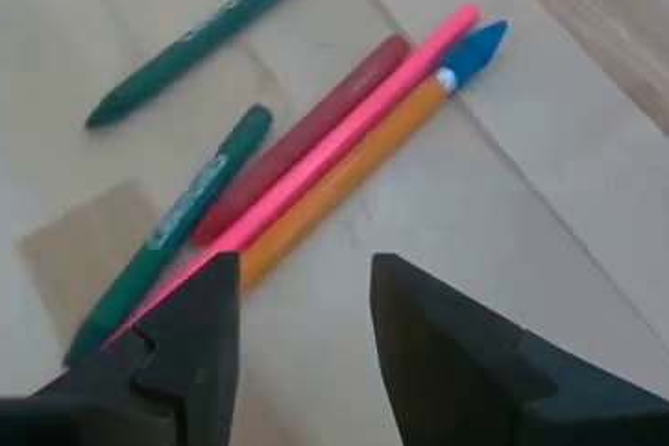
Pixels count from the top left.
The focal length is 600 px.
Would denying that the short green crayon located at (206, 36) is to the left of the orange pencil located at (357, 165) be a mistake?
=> yes
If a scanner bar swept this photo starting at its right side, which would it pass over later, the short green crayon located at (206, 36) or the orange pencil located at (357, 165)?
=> the short green crayon
